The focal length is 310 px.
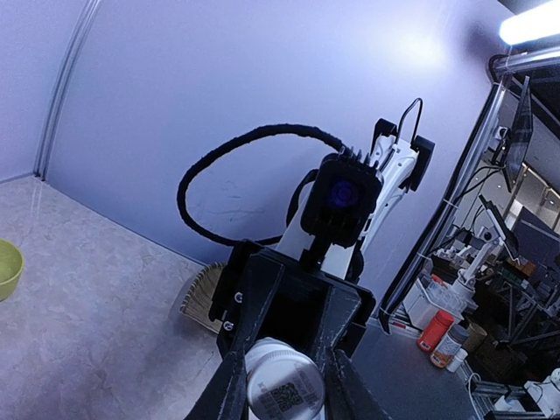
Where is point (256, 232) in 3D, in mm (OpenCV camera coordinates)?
(-57, 51, 724)

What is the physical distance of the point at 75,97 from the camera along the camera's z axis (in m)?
0.648

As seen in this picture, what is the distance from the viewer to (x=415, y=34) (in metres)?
0.587

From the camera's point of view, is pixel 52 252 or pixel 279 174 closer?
pixel 52 252

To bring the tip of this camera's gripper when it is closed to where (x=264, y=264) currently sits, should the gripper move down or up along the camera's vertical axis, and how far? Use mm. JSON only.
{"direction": "up", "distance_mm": 20}

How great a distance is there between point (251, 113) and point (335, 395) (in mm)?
643

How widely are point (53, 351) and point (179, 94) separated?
0.571 meters

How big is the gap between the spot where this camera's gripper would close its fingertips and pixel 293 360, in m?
0.009

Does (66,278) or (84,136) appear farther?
(84,136)

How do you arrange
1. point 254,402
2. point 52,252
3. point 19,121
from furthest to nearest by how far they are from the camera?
point 19,121, point 52,252, point 254,402

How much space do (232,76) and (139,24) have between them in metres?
0.282

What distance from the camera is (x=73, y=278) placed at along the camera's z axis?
16.49 inches

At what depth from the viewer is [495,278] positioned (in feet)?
10.911

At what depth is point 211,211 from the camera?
71.5cm

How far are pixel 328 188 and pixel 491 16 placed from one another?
80.7 cm

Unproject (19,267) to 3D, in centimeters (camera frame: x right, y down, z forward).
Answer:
(-36.9, 8.0, 32.2)

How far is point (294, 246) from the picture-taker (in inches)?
8.12

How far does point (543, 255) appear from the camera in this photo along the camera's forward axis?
2.817m

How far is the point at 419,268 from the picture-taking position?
71.1cm

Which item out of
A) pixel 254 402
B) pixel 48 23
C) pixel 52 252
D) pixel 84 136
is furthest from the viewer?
pixel 84 136

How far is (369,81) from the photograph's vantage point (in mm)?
624

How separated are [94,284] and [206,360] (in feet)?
0.729

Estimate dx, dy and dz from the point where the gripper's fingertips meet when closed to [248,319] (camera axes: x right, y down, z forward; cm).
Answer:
(-1.6, -0.1, 4.0)

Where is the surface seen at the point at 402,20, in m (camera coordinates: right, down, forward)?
(0.277, -0.435, 0.580)

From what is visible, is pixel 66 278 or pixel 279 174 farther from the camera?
pixel 279 174

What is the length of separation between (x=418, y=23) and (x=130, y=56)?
0.686 m

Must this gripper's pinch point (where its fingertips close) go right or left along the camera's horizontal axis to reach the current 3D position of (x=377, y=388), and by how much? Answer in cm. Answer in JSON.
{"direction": "right", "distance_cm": 17.8}
